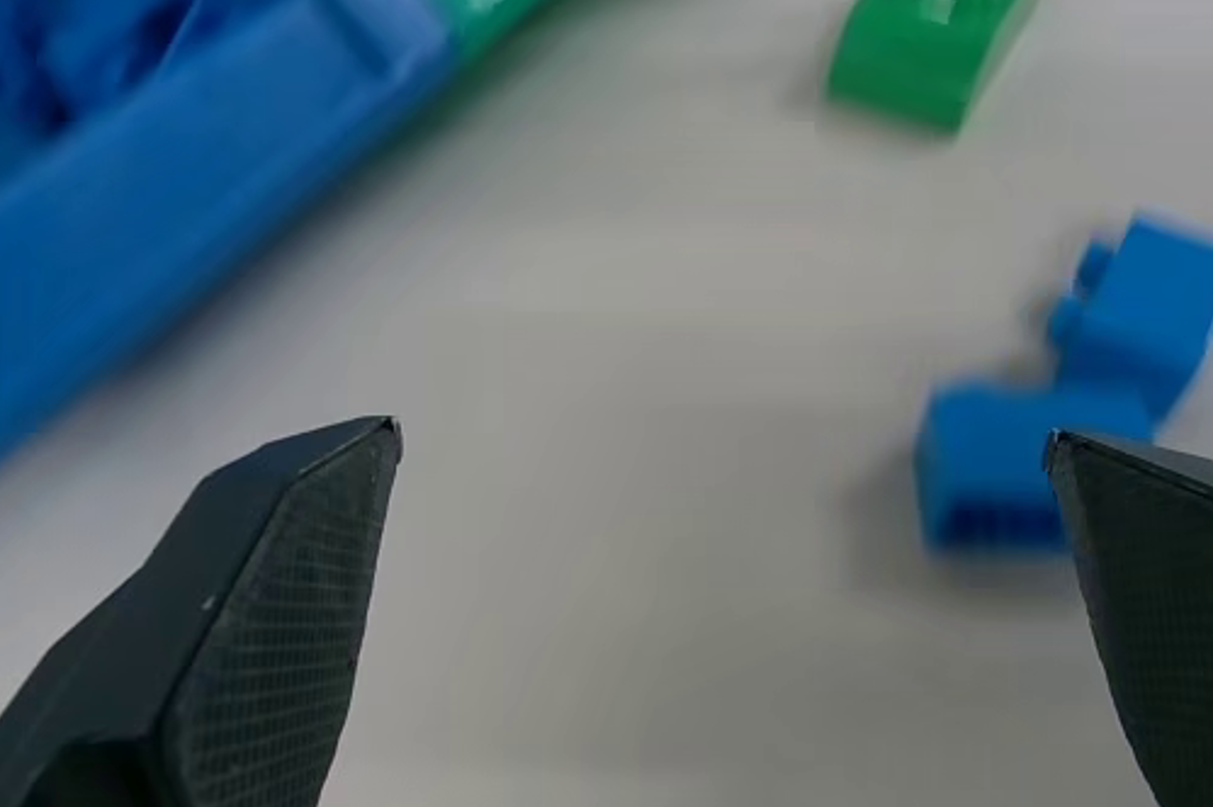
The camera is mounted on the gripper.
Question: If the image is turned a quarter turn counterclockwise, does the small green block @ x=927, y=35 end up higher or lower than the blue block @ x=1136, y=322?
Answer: Lower.

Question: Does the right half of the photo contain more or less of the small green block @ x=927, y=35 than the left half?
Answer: More.

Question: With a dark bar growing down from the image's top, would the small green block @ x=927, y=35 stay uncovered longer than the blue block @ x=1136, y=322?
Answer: No.

